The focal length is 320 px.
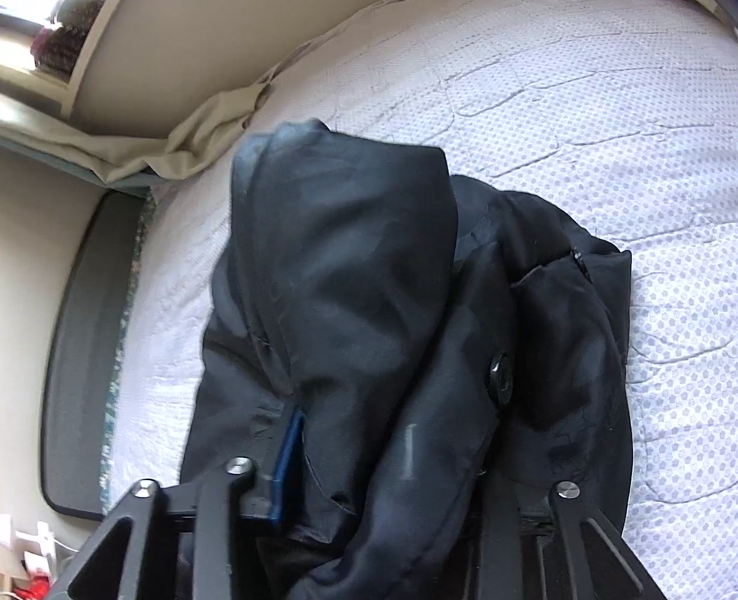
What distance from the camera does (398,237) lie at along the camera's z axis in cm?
8.4

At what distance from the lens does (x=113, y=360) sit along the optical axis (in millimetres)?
750

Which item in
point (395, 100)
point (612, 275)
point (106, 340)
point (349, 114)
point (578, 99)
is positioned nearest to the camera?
point (612, 275)

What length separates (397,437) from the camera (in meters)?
0.072

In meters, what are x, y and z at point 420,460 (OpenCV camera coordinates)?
(0.012, 0.037, 0.067)

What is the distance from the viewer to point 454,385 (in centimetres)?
7.6

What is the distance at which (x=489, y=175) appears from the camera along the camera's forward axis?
21.4 cm

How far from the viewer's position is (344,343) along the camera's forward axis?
8.0 cm

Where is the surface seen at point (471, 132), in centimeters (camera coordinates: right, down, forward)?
(8.7, -14.1, 23.5)

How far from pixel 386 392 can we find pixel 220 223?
50.9cm

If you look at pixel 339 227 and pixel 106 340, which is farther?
pixel 106 340

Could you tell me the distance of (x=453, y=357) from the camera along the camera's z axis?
0.260ft

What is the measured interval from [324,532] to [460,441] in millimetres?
42

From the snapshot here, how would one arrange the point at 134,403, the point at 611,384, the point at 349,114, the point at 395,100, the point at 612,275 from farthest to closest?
the point at 134,403, the point at 349,114, the point at 395,100, the point at 612,275, the point at 611,384

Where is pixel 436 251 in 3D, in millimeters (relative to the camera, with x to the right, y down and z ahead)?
(18, -13, 87)

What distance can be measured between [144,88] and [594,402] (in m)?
1.039

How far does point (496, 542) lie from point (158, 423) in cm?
56.5

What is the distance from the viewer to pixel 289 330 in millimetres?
88

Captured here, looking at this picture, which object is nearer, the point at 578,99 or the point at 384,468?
the point at 384,468

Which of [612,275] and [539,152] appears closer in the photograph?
[612,275]

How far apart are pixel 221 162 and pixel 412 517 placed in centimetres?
72.0

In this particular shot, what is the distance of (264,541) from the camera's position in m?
0.064

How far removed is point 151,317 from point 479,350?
749 millimetres
